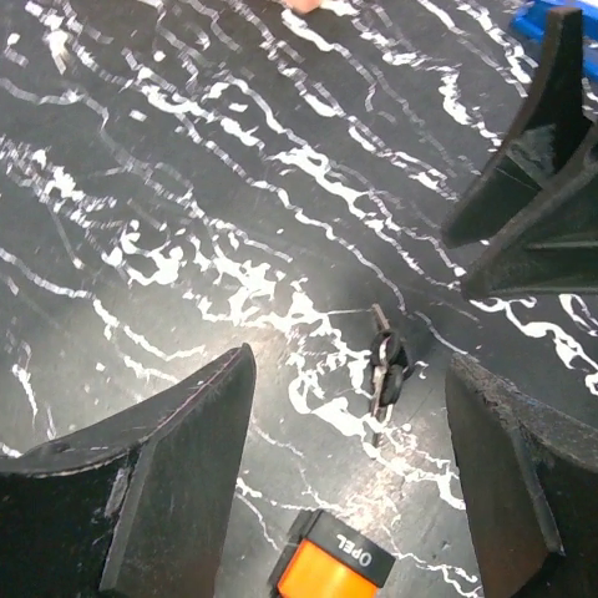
Is the small orange block @ (315, 573) to the gripper's left or to its right?
Left

